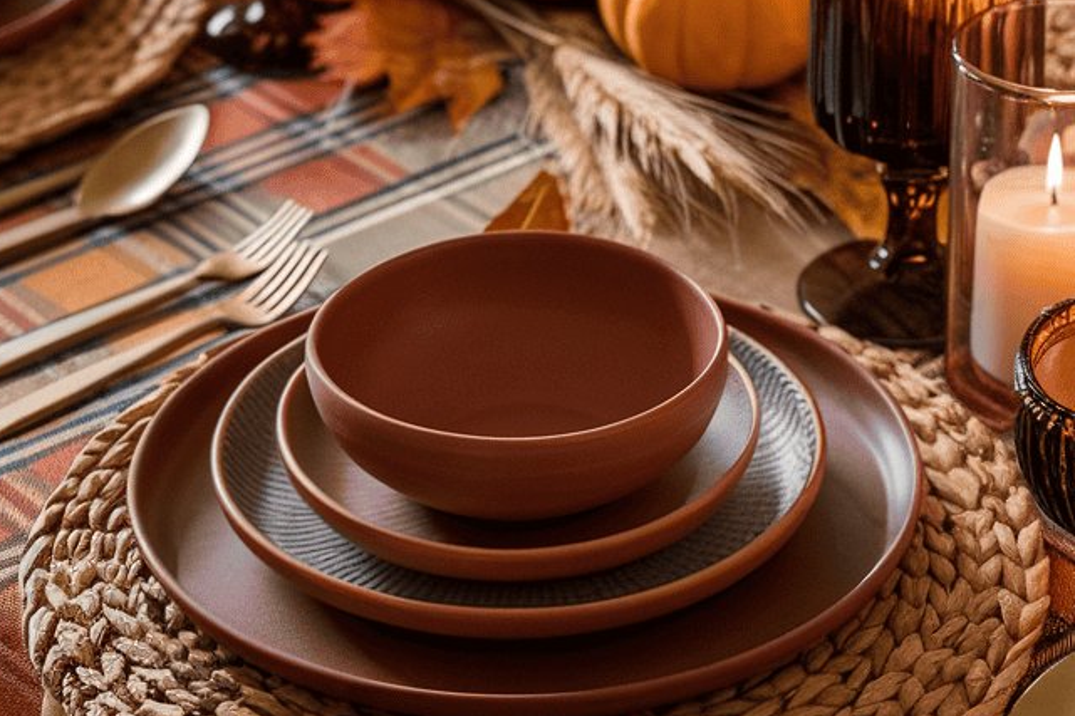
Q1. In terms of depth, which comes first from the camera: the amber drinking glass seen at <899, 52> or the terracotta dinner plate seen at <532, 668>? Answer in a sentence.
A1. From the camera's viewpoint, the closer of the amber drinking glass seen at <899, 52> and the terracotta dinner plate seen at <532, 668> is the terracotta dinner plate.

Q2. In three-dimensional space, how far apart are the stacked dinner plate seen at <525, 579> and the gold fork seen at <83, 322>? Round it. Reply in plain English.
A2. Straight-line distance, the stacked dinner plate seen at <525, 579> to the gold fork seen at <83, 322>: 28 cm.

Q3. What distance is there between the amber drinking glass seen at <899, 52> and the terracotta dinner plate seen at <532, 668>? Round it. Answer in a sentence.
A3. Between the amber drinking glass seen at <899, 52> and the terracotta dinner plate seen at <532, 668>, the distance is 31 cm.

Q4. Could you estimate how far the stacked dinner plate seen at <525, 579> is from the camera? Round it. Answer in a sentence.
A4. By my estimate, the stacked dinner plate seen at <525, 579> is 106 cm from the camera.

